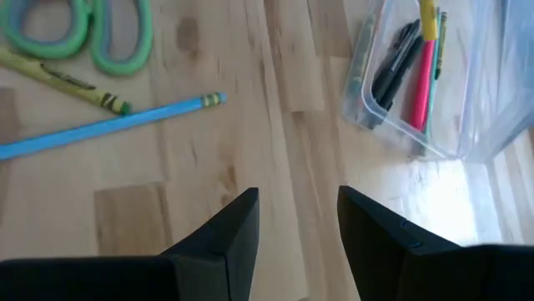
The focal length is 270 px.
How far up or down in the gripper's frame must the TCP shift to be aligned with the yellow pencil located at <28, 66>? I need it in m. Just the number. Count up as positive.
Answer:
0.047
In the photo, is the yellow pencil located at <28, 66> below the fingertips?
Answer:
no
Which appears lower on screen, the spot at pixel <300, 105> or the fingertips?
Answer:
the fingertips
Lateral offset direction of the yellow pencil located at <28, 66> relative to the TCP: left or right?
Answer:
left
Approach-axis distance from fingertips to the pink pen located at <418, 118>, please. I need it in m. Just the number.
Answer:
0.174
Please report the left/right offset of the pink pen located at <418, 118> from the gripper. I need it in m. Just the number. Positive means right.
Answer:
0.137
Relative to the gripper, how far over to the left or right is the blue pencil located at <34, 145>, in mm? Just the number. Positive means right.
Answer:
-141
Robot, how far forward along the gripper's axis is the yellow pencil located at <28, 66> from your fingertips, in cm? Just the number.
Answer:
5.9
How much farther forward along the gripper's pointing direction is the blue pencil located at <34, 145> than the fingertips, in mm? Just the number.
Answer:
42
